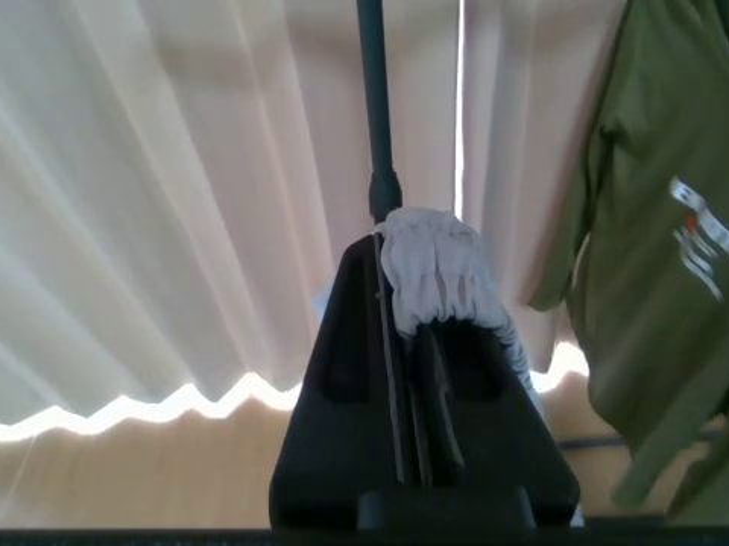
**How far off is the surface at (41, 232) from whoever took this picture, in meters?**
Roughly 0.727 m.

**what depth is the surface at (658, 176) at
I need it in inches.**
Roughly 21.0 in.

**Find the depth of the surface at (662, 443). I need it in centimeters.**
Roughly 52.7 cm.

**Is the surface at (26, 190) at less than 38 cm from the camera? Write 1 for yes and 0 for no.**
0

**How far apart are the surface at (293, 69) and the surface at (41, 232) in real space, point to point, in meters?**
Roughly 0.465 m.

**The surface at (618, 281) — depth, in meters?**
Roughly 0.649 m.

